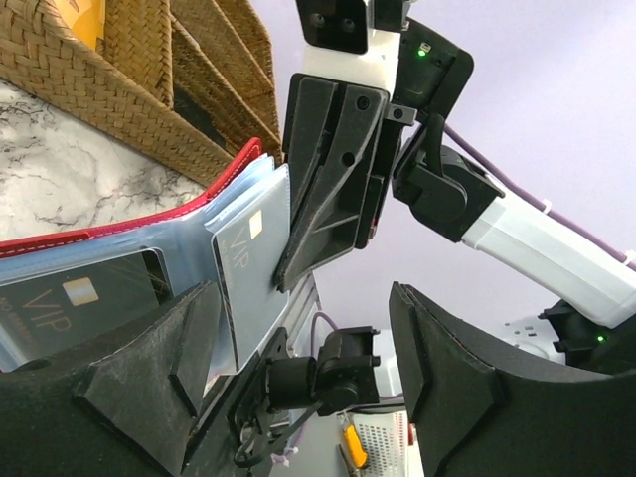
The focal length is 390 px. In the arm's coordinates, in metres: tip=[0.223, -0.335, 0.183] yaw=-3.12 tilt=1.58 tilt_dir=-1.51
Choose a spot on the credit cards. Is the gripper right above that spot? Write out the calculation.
Credit cards: pixel (249, 263)
Spot straight below the gripper: left of the picture
Gap right in the picture ≈ 0.001 m
Gap up in the picture ≈ 0.021 m
Picture right, in the arm's axes = (cos(yaw), sin(yaw)) = (cos(-3.12), sin(-3.12)) = (-1.000, -0.022)
Picture up, in the arm's axes = (-sin(yaw), cos(yaw)) = (0.022, -1.000)
Move = gap right * picture right + gap up * picture up = 0.001 * (-1.000, -0.022) + 0.021 * (0.022, -1.000) = (-0.001, -0.021) m
New position = tip + move = (0.223, -0.335) + (-0.001, -0.021) = (0.222, -0.356) m
Distance to move = sqrt((-0.001)^2 + (-0.021)^2) = 0.021 m
Lined up (within 0.02 m)? 0.021 >= 0.02, so no
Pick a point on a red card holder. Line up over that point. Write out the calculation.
Red card holder: pixel (109, 238)
Spot straight below the gripper: left of the picture
Gap right in the picture ≈ -0.044 m, after correcting for the viewing angle (in raw pixels, the point is right of the landing spot)
Gap up in the picture ≈ 0.004 m
Picture right, in the arm's axes = (cos(yaw), sin(yaw)) = (cos(-3.12), sin(-3.12)) = (-1.000, -0.022)
Picture up, in the arm's axes = (-sin(yaw), cos(yaw)) = (0.022, -1.000)
Move = gap right * picture right + gap up * picture up = -0.044 * (-1.000, -0.022) + 0.004 * (0.022, -1.000) = (0.044, -0.003) m
New position = tip + move = (0.223, -0.335) + (0.044, -0.003) = (0.267, -0.338) m
Distance to move = sqrt(0.044^2 + (-0.003)^2) = 0.044 m
Lined up before moving (within 0.02 m)? 0.044 >= 0.02, so no
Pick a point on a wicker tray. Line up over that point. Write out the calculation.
Wicker tray: pixel (119, 89)
Spot straight below the gripper: left of the picture
Gap right in the picture ≈ -0.043 m, after correcting for the viewing angle (in raw pixels, the point is right of the landing spot)
Gap up in the picture ≈ 0.150 m
Picture right, in the arm's axes = (cos(yaw), sin(yaw)) = (cos(-3.12), sin(-3.12)) = (-1.000, -0.022)
Picture up, in the arm's axes = (-sin(yaw), cos(yaw)) = (0.022, -1.000)
Move = gap right * picture right + gap up * picture up = -0.043 * (-1.000, -0.022) + 0.150 * (0.022, -1.000) = (0.046, -0.149) m
New position = tip + move = (0.223, -0.335) + (0.046, -0.149) = (0.269, -0.484) m
Distance to move = sqrt(0.046^2 + (-0.149)^2) = 0.156 m
Lined up before moving (within 0.02 m)? 0.156 >= 0.02, so no
